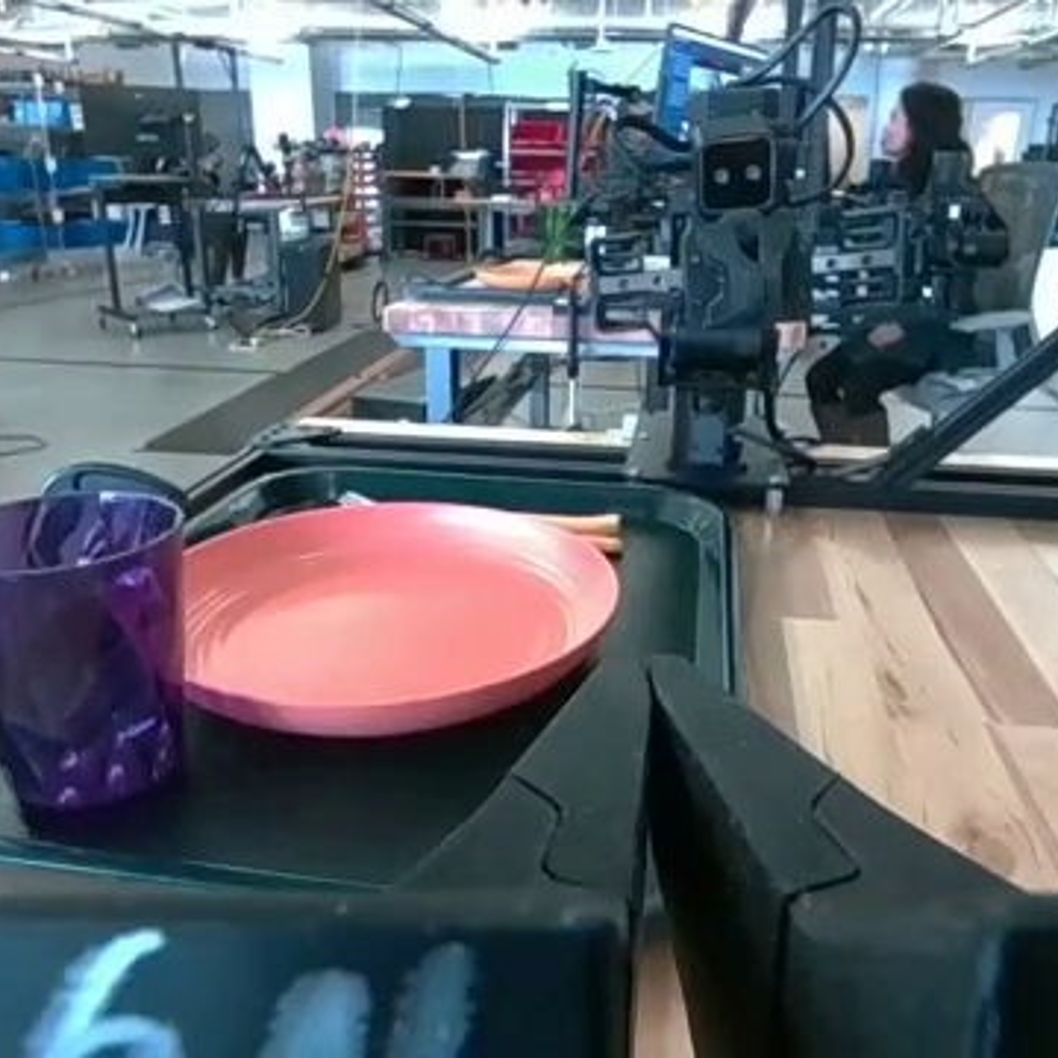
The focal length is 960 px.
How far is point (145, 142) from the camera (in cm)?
509.5
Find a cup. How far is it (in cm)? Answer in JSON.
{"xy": [33, 603], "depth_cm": 34.0}
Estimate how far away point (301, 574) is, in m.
0.565
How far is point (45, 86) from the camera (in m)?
4.920
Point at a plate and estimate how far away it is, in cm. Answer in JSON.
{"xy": [392, 618], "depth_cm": 54.0}
